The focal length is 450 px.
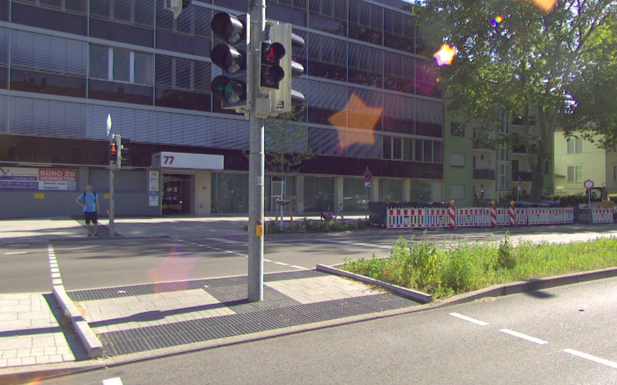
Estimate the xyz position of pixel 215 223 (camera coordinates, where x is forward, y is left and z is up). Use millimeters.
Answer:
(21307, 4444, -1423)

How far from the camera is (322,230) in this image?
1941 cm

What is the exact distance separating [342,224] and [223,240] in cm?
890

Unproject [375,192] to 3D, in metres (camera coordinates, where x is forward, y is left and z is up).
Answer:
(36.46, -5.35, -0.02)

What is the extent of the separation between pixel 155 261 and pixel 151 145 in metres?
18.4

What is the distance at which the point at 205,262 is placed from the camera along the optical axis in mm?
8918

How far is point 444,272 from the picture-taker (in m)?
6.93

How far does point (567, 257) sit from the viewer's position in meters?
8.88

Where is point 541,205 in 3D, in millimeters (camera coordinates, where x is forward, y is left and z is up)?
(28689, -14467, -741)

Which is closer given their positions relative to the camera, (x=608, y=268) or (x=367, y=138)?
(x=608, y=268)

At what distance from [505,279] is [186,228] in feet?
45.7

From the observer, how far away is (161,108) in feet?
85.1

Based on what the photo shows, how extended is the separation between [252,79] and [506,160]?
45.8 meters

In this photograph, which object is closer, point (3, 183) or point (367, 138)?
point (3, 183)

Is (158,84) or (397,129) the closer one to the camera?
(158,84)

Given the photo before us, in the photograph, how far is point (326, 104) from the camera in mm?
32777

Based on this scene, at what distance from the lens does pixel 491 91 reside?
102 feet

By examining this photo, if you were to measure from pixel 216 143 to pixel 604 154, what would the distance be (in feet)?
171

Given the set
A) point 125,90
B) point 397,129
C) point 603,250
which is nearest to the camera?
point 603,250

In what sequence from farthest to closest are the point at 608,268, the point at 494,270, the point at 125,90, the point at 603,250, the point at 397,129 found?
the point at 397,129
the point at 125,90
the point at 603,250
the point at 608,268
the point at 494,270

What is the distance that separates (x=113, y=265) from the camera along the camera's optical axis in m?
8.48

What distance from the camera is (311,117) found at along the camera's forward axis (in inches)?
1272

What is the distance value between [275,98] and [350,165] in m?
28.8
